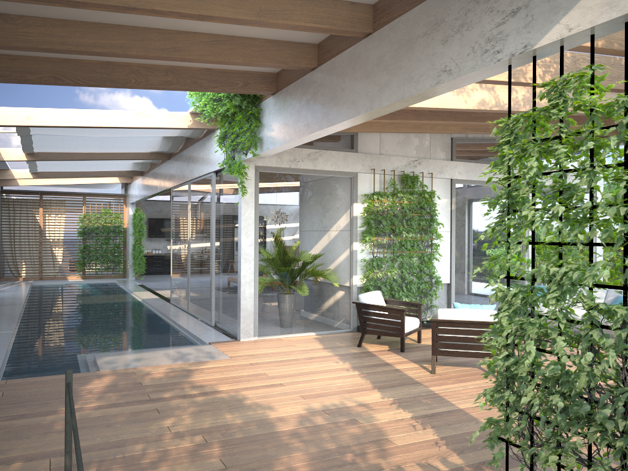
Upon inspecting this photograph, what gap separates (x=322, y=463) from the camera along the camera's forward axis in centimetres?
378

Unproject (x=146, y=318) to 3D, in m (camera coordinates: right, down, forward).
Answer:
(-3.34, 1.66, 10.88)

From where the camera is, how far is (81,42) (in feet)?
16.0

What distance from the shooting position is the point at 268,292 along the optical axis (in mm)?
8417

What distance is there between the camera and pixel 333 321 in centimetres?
892

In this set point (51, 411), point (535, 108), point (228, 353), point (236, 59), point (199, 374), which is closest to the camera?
point (535, 108)

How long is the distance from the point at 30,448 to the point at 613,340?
398 centimetres

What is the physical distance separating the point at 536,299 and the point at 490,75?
5.13 feet

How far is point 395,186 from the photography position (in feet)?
30.1

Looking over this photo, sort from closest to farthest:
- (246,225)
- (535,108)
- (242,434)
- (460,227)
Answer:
(535,108) < (242,434) < (246,225) < (460,227)

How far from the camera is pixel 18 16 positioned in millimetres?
4658

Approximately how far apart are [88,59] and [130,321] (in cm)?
591

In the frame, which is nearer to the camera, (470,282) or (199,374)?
(199,374)

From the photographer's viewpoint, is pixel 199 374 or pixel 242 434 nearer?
pixel 242 434

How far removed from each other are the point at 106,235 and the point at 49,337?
38.4 feet

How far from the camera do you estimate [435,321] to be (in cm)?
620

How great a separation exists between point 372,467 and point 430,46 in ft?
10.1

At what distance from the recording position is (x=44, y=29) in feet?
15.6

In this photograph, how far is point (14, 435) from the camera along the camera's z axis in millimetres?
4280

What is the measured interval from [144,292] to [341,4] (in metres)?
12.1

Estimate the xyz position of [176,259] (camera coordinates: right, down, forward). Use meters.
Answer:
(-3.10, 0.55, 12.30)

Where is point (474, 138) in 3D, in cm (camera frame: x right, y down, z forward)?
(300, -182, 1017)

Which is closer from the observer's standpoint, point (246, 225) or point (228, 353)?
point (228, 353)
